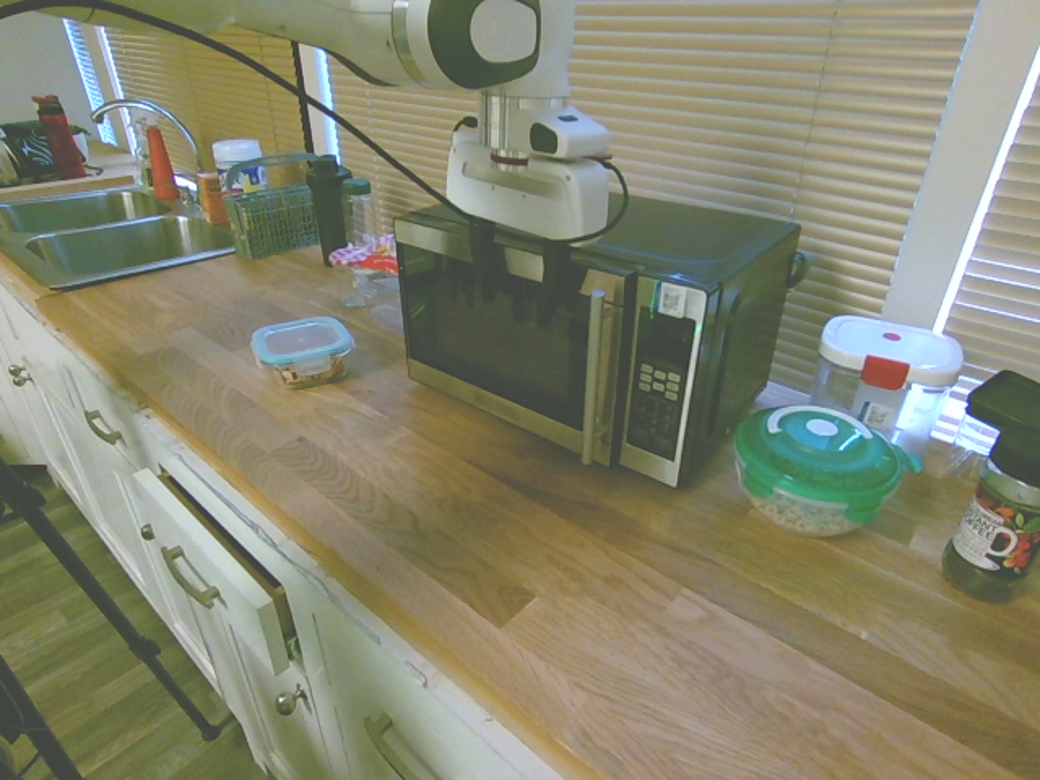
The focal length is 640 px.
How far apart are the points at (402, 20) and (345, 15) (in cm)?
7.1
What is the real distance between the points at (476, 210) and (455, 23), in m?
0.223
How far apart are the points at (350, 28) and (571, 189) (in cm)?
23.0
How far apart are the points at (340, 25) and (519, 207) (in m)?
0.219
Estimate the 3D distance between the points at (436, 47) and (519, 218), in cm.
18.9
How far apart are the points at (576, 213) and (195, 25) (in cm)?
32.3
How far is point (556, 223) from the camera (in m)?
0.611
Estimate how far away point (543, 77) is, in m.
0.571
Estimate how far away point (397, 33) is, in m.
0.510
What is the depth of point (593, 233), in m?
0.601
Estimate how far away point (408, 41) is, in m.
0.505
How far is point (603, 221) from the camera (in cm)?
60.5
